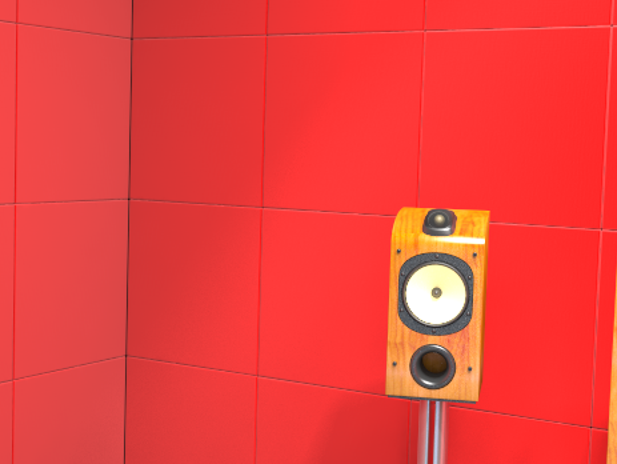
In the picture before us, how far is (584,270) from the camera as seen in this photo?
9.77 ft

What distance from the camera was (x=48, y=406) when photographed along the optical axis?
3.45 m

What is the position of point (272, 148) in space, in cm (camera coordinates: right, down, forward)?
(-10, -24, 343)

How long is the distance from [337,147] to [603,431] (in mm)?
1042

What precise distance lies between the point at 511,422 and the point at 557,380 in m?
0.17

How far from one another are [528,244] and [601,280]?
8.2 inches

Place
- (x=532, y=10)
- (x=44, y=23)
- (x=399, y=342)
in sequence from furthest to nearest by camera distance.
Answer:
(x=44, y=23) > (x=532, y=10) > (x=399, y=342)

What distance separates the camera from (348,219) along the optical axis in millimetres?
3312

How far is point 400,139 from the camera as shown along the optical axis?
127 inches

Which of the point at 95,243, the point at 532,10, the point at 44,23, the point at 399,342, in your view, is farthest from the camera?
the point at 95,243

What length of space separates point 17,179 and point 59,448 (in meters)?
0.83

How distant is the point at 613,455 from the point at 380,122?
121 cm

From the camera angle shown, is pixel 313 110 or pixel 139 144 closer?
pixel 313 110

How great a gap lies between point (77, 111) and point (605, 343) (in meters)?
1.64

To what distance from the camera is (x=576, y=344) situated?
300cm

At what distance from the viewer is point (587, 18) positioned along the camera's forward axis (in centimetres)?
294

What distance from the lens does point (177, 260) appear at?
3.62 metres

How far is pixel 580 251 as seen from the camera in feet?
9.78

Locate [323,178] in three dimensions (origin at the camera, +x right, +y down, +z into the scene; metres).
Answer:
(0.04, -0.15, 3.35)

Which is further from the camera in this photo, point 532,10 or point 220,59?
point 220,59

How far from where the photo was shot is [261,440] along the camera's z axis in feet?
11.5

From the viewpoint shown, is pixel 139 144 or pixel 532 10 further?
pixel 139 144

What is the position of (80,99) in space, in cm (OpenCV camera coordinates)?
(-68, -39, 349)
